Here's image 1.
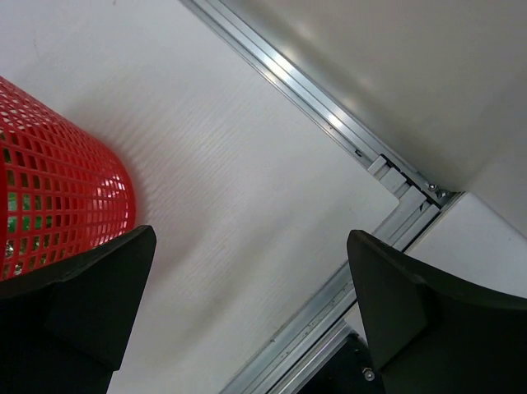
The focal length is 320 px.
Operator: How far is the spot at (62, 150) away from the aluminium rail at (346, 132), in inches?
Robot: 10.8 in
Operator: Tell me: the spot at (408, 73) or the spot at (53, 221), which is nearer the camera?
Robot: The spot at (53, 221)
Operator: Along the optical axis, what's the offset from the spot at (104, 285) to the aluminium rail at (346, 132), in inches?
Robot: 10.0 in
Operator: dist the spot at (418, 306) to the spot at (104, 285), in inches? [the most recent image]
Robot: 3.7 in
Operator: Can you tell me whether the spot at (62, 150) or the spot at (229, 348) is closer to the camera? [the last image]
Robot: The spot at (62, 150)
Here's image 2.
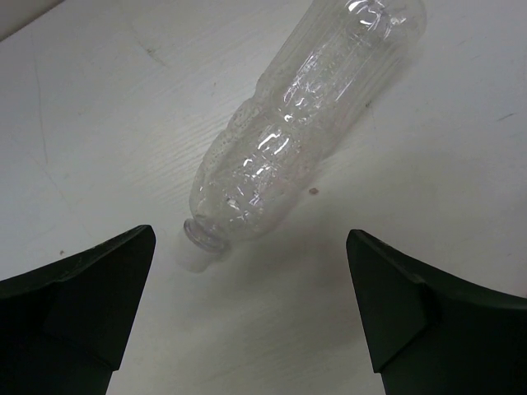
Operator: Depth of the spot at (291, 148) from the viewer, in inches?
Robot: 9.0 in
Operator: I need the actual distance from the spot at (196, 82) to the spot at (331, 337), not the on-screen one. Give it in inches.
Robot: 8.4 in
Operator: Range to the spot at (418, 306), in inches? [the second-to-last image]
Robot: 3.2 in
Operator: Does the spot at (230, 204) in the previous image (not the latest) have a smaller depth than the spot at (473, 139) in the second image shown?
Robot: No
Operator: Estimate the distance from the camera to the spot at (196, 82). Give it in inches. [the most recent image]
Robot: 9.3 in
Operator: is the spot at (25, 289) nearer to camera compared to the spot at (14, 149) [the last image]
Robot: Yes
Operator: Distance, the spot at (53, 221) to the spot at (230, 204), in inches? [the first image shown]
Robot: 7.3 in
